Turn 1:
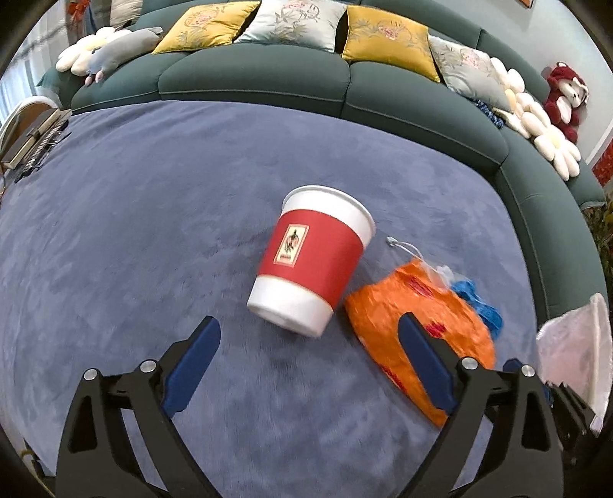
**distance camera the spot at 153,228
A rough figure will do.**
Approx. 19 cm

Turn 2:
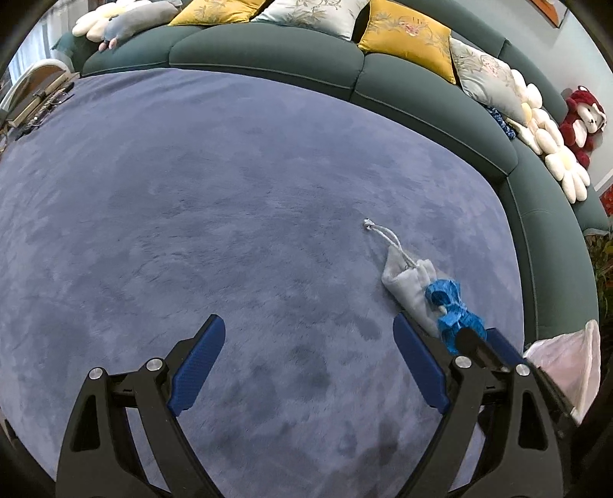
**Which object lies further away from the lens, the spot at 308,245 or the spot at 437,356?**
The spot at 308,245

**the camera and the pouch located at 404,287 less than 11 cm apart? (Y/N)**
N

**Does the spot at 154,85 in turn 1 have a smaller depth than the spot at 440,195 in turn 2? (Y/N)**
N

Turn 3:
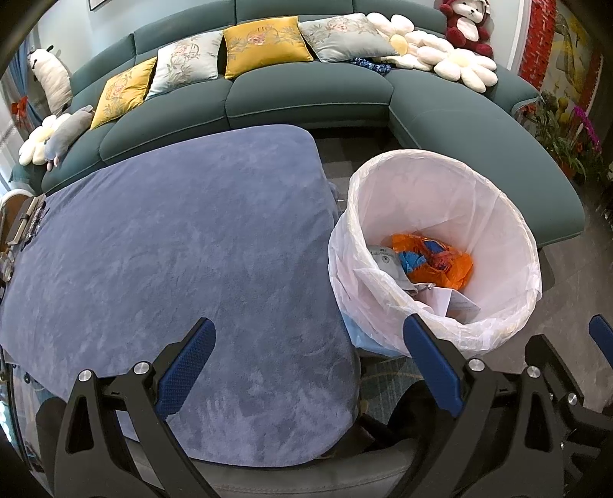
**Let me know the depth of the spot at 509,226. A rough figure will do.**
Approx. 23 cm

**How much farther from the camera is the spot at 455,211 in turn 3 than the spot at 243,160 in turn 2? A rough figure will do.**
10 cm

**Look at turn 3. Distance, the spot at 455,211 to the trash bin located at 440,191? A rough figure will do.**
Approx. 4 cm

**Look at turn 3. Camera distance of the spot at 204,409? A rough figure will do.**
Approx. 19 cm

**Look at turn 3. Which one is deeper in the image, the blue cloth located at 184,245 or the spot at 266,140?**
The spot at 266,140

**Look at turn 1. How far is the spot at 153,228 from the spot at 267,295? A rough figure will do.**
Approx. 14 cm

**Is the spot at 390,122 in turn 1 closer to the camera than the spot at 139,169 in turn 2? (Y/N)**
N

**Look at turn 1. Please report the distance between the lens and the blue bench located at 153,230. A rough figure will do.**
Approx. 19 cm

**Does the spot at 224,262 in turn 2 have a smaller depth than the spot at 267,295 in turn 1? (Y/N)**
N

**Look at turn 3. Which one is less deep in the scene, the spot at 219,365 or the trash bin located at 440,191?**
The spot at 219,365

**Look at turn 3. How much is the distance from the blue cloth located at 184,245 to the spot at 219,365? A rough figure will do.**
Approx. 18 cm

